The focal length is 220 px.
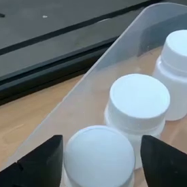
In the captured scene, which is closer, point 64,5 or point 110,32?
point 110,32

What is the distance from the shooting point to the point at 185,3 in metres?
1.960

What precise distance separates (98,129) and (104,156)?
0.015 metres

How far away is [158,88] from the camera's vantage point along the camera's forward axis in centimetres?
13.1

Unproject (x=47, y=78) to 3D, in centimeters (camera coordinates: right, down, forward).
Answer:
(-4.9, -1.6, 23.0)

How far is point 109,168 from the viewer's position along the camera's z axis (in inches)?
3.94

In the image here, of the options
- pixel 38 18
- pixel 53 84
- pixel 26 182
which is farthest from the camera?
pixel 38 18

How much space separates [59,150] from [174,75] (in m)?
0.116

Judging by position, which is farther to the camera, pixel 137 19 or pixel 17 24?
pixel 17 24

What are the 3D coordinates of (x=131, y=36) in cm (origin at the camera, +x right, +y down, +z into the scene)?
(2.9, -4.5, 18.0)

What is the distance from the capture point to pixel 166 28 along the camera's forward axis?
0.200 metres

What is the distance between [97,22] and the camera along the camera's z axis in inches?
69.31

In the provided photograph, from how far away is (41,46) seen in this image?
1.558 metres

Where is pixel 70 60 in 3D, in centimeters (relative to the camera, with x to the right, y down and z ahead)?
(-2.6, -3.5, 24.2)

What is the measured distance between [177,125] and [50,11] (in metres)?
1.855

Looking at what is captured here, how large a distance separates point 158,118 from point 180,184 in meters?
0.057

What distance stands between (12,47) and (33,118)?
58.10 inches

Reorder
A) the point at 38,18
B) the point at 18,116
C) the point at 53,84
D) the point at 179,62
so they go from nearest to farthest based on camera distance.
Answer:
the point at 179,62, the point at 18,116, the point at 53,84, the point at 38,18

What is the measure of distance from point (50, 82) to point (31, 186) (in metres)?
0.182

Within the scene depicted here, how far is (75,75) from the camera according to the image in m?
0.245

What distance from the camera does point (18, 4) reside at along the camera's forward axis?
1932mm

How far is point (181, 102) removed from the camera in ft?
0.625

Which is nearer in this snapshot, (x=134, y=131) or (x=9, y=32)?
(x=134, y=131)
